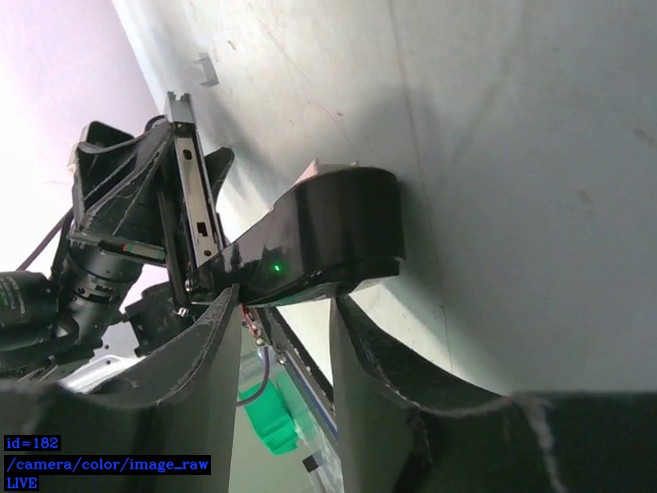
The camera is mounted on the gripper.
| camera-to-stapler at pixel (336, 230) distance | 102 millimetres |
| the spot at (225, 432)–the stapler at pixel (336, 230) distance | 52 millimetres |
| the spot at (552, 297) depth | 82 millimetres |
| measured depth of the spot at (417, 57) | 85 millimetres |
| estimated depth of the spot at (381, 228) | 105 millimetres |
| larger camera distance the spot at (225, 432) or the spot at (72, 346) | The spot at (72, 346) |
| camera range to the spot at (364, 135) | 118 millimetres |
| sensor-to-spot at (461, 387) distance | 73 millimetres |
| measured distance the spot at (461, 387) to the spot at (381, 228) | 42 millimetres |
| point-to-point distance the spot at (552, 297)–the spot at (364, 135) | 60 millimetres |
